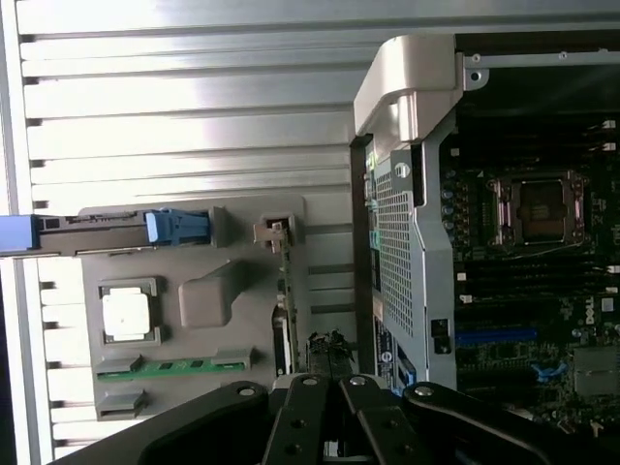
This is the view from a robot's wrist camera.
Using depth, how far is the gpu near (x=283, y=316) from the surface at (x=105, y=44)? Give it in cm.
31.5 cm.
Using depth, how far is the surface at (x=597, y=58) from the surface at (x=402, y=131)? Give it in cm.
11.6 cm.
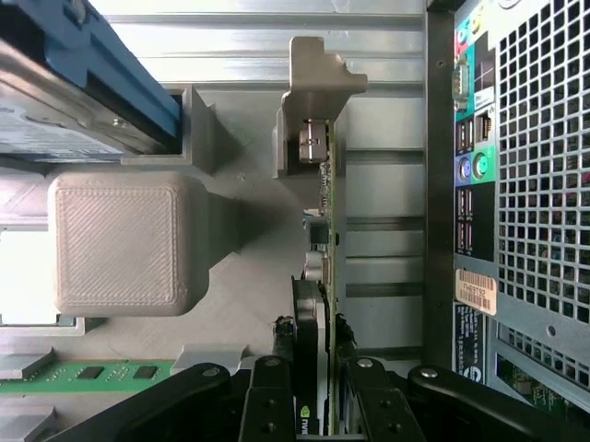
Using depth, how far is the surface at (x=547, y=191) from the surface at (x=314, y=296)? Give it in cm.
9.5 cm.
Using depth, how far is the surface at (x=493, y=180) from the surface at (x=320, y=350)? Give it in cm.
11.1 cm.
